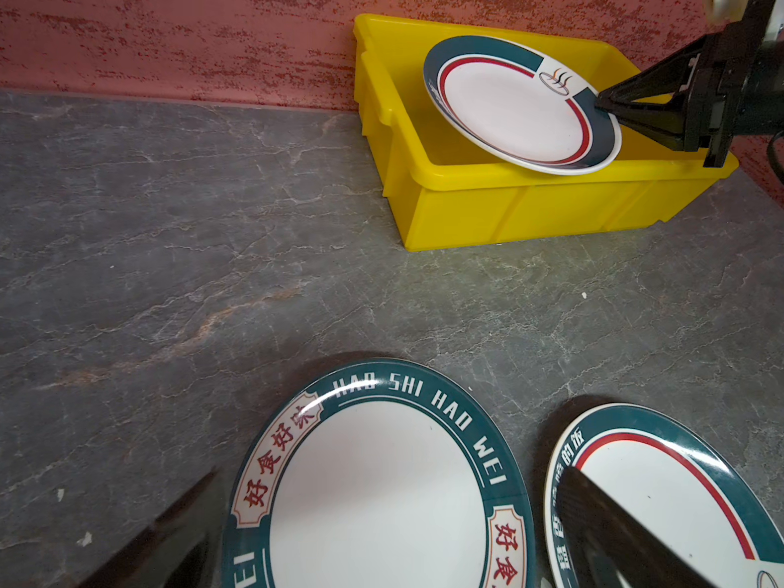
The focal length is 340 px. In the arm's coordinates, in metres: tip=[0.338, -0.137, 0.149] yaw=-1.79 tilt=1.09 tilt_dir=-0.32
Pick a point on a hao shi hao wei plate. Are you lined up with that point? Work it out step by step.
Hao shi hao wei plate: at (380, 498)
Going straight down, the gripper lands at: (350, 519)
Gap right in the picture ≈ 0.019 m
Gap up in the picture ≈ 0.011 m
Picture right, in the arm's axes = (cos(yaw), sin(yaw)) = (cos(-1.79), sin(-1.79)) = (-0.217, -0.976)
Picture up, in the arm's axes = (-sin(yaw), cos(yaw)) = (0.976, -0.217)
Move = gap right · picture right + gap up · picture up = 0.019 · (-0.217, -0.976) + 0.011 · (0.976, -0.217) = (0.007, -0.021) m
Goal = tip + move = (0.338, -0.137) + (0.007, -0.021) = (0.345, -0.158) m
Length of the move = √(0.007² + (-0.021)²) = 0.022 m
Lined up (within 0.02 m)? 0.022 ≥ 0.02, so no
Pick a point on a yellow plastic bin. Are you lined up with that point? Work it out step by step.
Yellow plastic bin: at (463, 197)
Going straight down, the gripper lands at: (350, 519)
Gap right in the picture ≈ 0.073 m
Gap up in the picture ≈ 0.211 m
Picture right, in the arm's axes = (cos(yaw), sin(yaw)) = (cos(-1.79), sin(-1.79)) = (-0.217, -0.976)
Picture up, in the arm's axes = (-sin(yaw), cos(yaw)) = (0.976, -0.217)
Move = gap right · picture right + gap up · picture up = 0.073 · (-0.217, -0.976) + 0.211 · (0.976, -0.217) = (0.190, -0.117) m
Goal = tip + move = (0.338, -0.137) + (0.190, -0.117) = (0.528, -0.254) m
Length of the move = √(0.190² + (-0.117)²) = 0.223 m
Lined up (within 0.02 m)? 0.223 ≥ 0.02, so no
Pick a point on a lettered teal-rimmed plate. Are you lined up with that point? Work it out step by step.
Lettered teal-rimmed plate: at (642, 456)
Going straight down, the gripper lands at: (350, 519)
Gap right in the picture ≈ 0.222 m
Gap up in the picture ≈ 0.041 m
Picture right, in the arm's axes = (cos(yaw), sin(yaw)) = (cos(-1.79), sin(-1.79)) = (-0.217, -0.976)
Picture up, in the arm's axes = (-sin(yaw), cos(yaw)) = (0.976, -0.217)
Move = gap right · picture right + gap up · picture up = 0.222 · (-0.217, -0.976) + 0.041 · (0.976, -0.217) = (-0.008, -0.226) m
Goal = tip + move = (0.338, -0.137) + (-0.008, -0.226) = (0.330, -0.363) m
Length of the move = √((-0.008)² + (-0.226)²) = 0.226 m
Lined up (within 0.02 m)? 0.226 ≥ 0.02, so no
